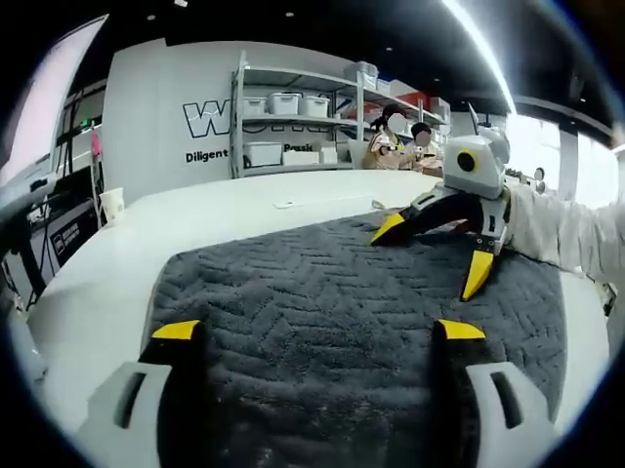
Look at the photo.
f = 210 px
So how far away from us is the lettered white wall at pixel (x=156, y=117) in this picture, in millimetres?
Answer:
approximately 1559 mm
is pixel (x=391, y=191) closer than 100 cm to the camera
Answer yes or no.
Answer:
yes
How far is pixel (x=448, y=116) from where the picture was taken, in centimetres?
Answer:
approximately 373.8 cm
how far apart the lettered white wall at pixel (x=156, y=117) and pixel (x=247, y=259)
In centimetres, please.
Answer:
approximately 263.1 cm
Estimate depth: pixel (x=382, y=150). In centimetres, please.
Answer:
approximately 160.1 cm
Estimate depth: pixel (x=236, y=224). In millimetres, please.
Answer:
approximately 300 mm
